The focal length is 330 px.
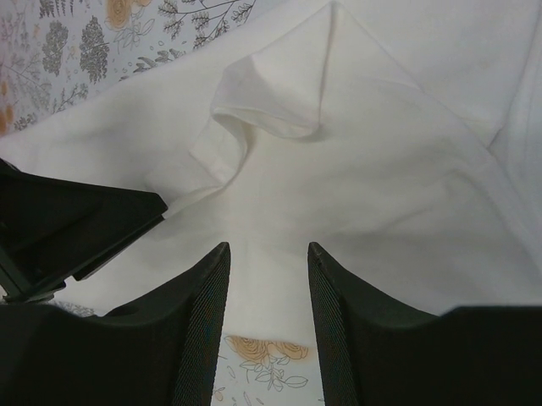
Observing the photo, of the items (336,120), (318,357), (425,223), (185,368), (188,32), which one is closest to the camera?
(185,368)

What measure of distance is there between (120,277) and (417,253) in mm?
306

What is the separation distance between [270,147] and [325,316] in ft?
0.456

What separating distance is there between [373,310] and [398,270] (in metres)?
0.116

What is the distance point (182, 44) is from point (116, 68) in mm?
97

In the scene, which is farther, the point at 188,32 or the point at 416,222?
the point at 188,32

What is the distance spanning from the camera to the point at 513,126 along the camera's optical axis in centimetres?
14.4

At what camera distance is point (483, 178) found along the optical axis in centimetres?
15.2

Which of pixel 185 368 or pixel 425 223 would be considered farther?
pixel 425 223

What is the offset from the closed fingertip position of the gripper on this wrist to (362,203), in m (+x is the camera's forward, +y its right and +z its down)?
(0.037, 0.052, -0.021)

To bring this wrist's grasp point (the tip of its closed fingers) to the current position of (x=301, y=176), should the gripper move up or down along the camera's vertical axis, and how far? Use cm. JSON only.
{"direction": "up", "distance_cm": 3.8}

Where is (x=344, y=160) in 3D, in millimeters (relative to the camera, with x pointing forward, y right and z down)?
(190, 42, -27)

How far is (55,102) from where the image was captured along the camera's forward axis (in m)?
0.399

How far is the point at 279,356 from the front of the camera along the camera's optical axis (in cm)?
24.3

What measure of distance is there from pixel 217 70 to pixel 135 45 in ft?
0.364

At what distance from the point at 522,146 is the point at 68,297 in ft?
1.684

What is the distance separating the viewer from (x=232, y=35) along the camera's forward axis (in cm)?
23.0

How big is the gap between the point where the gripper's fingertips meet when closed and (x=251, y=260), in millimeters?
92

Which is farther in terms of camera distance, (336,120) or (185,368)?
(336,120)

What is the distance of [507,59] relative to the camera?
0.144 m

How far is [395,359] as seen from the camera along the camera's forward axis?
5.0cm

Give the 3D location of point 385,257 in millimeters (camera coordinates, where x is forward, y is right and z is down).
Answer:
(183, 63, 28)

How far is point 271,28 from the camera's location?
0.694 feet

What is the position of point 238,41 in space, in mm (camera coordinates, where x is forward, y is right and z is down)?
(228, -23, -114)

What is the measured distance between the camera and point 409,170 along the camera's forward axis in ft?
0.560

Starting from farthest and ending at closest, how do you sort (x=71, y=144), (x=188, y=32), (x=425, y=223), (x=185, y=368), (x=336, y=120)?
(x=71, y=144) → (x=188, y=32) → (x=336, y=120) → (x=425, y=223) → (x=185, y=368)

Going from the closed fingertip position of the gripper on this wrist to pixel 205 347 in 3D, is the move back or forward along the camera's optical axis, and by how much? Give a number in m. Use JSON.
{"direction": "back", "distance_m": 0.056}
